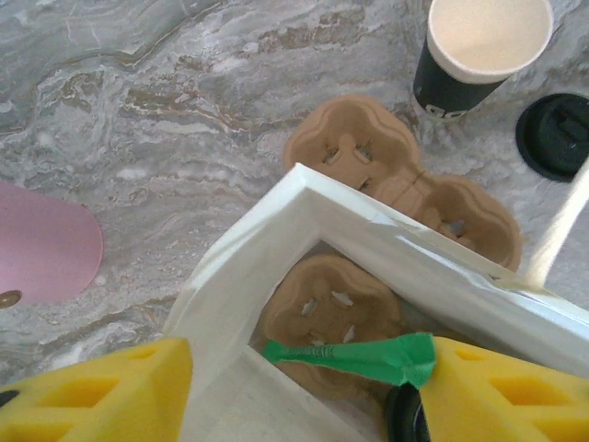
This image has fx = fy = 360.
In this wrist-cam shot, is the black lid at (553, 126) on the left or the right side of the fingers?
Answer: Right.
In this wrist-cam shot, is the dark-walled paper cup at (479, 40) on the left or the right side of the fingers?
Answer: Right.
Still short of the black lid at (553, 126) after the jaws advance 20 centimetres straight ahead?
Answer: Yes.
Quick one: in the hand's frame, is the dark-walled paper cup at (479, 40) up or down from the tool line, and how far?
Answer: Up by 78 millimetres.
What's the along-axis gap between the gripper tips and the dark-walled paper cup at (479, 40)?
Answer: 225 millimetres.
